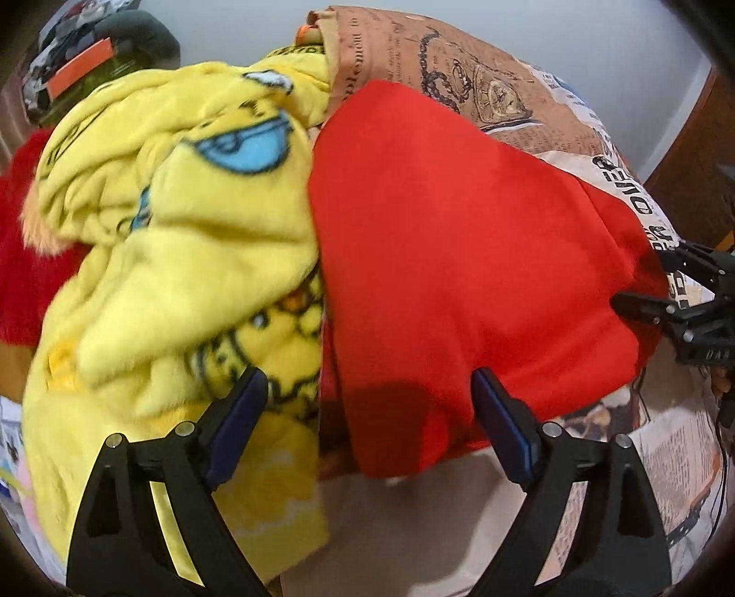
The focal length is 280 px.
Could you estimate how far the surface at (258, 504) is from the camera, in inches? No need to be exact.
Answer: 3 inches.
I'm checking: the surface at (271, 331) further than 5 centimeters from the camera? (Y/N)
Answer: Y.
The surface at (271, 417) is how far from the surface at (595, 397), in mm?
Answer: 164 millimeters.
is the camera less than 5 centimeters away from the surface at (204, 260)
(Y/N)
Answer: N.
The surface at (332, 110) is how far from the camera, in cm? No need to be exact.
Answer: 23 centimeters.
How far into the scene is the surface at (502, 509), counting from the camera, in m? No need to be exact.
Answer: 0.09 meters.
